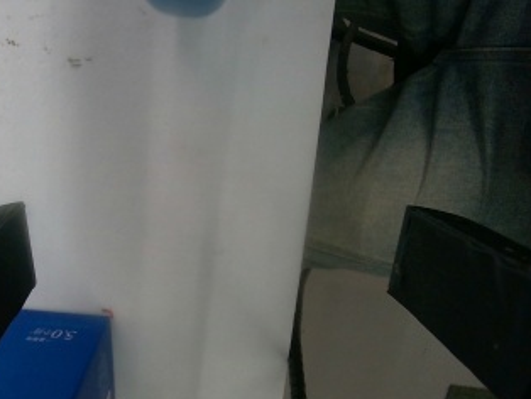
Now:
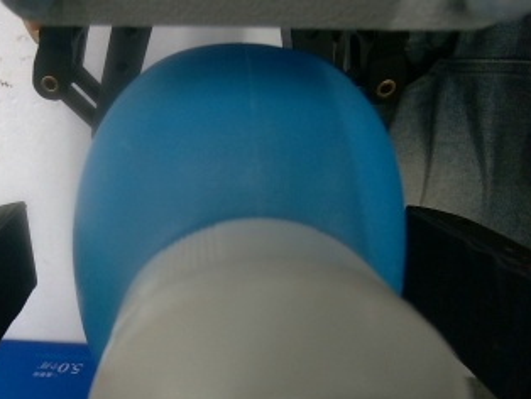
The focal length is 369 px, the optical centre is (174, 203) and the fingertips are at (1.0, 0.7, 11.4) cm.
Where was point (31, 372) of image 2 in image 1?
[24, 337]
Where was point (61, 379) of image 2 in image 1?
[54, 344]
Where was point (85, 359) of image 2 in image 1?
[79, 327]
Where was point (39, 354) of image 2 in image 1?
[33, 320]
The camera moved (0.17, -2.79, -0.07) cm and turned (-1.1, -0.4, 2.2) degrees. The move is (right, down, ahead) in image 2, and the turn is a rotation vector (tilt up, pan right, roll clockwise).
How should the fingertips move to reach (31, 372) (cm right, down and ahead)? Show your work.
Match in image 1: (24, 337)
Lens distortion: small
Without the rotation = (24, 337) rotated by (1.1, 0.4, -2.2) degrees = (33, 334)
Disparity in y = 334 − 372 = -38 px
Pixels from centre = 334 − 203 = 131 px
Depth = (focal length × move down − pixels from centre × move ahead) / disparity = (369 × (-2.79) − 131 × (-0.07)) / (-38) = (-1029.51 − (-9.17)) / (-38) = -1020.34 / (-38) = 26.9 cm
Right of the camera ≈ -10.5 cm
Down from the camera ≈ 12.5 cm
Offset = (right, down, depth) − fingertips = (-10.5, 12.5, 26.9) − (1.0, 0.7, 11.4) = (-11.5, 11.8, 15.5) cm
Between the fingers? no
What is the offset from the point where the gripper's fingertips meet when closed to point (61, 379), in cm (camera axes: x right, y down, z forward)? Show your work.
Match in image 1: (54, 344)
Lens distortion: small
Without the rotation = (54, 344) rotated by (1.1, 0.4, -2.2) degrees = (63, 340)
Disparity in y = 340 − 379 = -39 px
Pixels from centre = 340 − 203 = 137 px
Depth = (focal length × move down − pixels from centre × move ahead) / disparity = (369 × (-2.79) − 137 × (-0.07)) / (-39) = (-1029.51 − (-9.59)) / (-39) = -1019.92 / (-39) = 26.2 cm
Right of the camera = (x − centre x) × depth / focal length = (61 − 174) × 26.2 / 369 = -8.0 cm
Down from the camera = (y − centre y) × depth / focal length = (379 − 203) × 26.2 / 369 = 12.5 cm
Offset = (right, down, depth) − fingertips = (-8.0, 12.5, 26.2) − (1.0, 0.7, 11.4) = (-9.0, 11.8, 14.8) cm
Between the fingers? no
